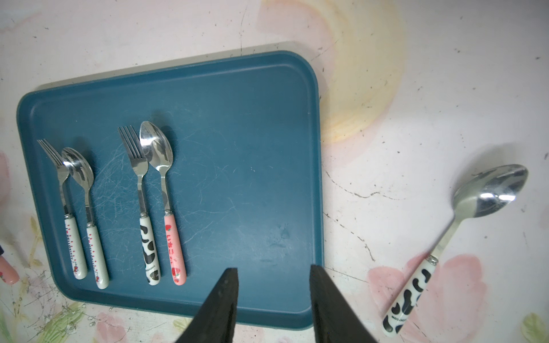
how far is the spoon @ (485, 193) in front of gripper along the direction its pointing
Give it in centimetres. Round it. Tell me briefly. The spoon @ (485, 193): 7 cm.
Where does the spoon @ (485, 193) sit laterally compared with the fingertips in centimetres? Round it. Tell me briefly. 17 cm right.
